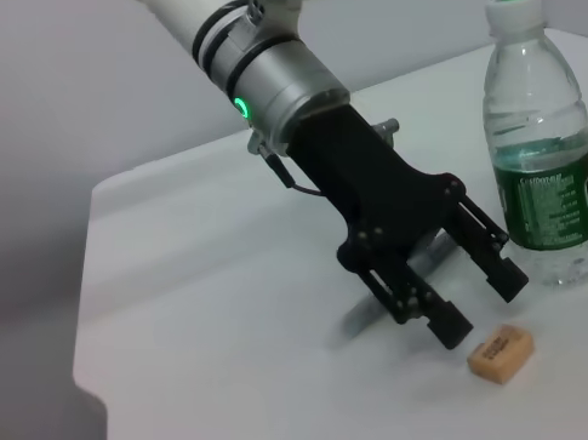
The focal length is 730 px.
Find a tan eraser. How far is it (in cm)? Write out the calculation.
Position in the image: (497, 360)
Edge pixels: (480, 376), (524, 331)
Size in the image = sqrt((524 - 480)**2 + (376 - 331)**2) = 63 px
Real size ~ 3.5 cm
Depth = focal length * real size / size in the image = 730 * 3.5 / 63 = 40.6 cm
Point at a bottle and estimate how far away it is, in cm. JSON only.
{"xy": [535, 113], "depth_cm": 41.3}
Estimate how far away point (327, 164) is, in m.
0.394
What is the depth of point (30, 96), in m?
0.806
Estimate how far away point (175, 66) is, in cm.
85.1
